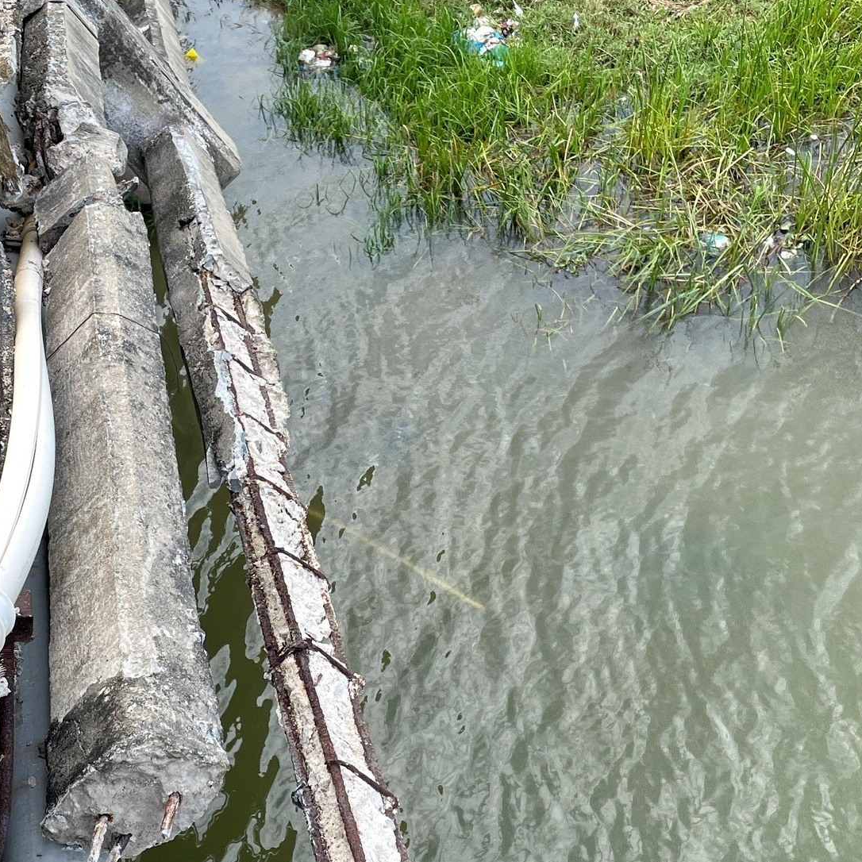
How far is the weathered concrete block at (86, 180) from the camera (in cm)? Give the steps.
Edge pixels: (34, 214), (126, 147)
Physical size: about 34.2 cm
Size in the image = sqrt((126 - 34)^2 + (214 - 147)^2) = 114 px
Focal length: about 1100 px
Depth = focal length * physical size / size in the image = 1100 * 34.2 / 114 = 330.0 cm
